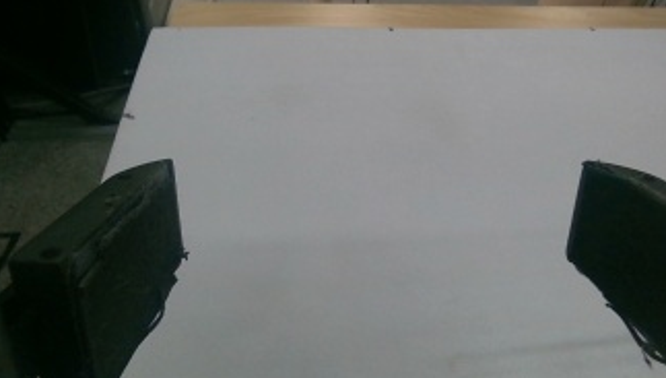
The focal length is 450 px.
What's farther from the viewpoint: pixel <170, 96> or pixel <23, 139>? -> Pixel <23, 139>.
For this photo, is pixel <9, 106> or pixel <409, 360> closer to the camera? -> Pixel <409, 360>.
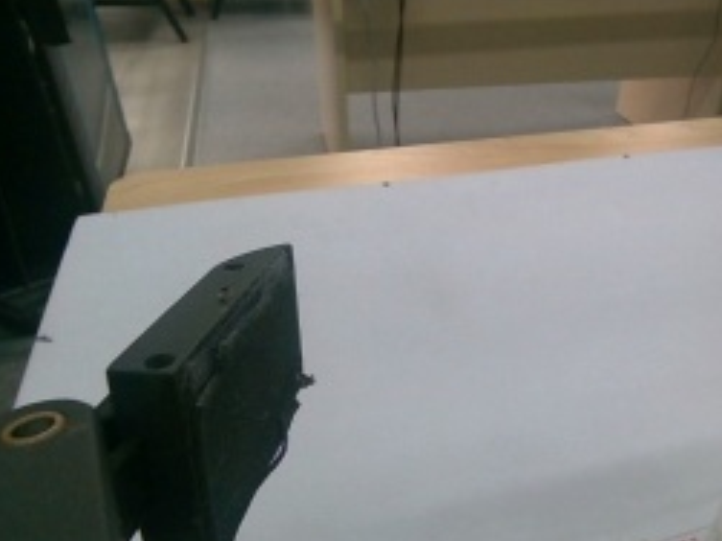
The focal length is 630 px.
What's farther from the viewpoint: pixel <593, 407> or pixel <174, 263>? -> Pixel <174, 263>.
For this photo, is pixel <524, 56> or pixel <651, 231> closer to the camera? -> Pixel <651, 231>.
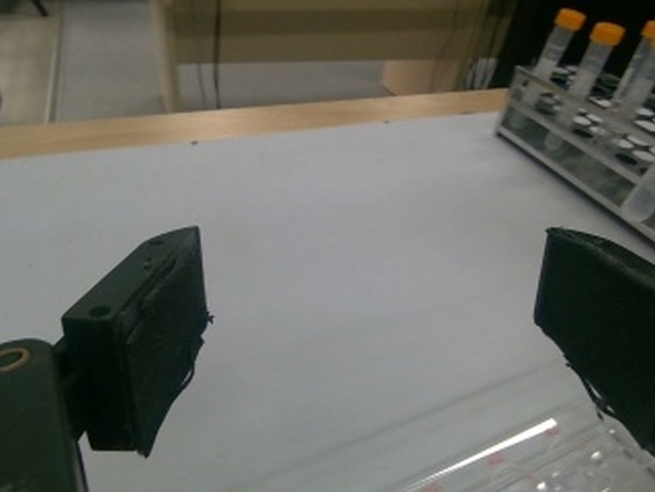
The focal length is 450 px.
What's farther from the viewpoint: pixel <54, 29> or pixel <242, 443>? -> Pixel <54, 29>.
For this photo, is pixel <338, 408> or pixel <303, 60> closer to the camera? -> Pixel <338, 408>.
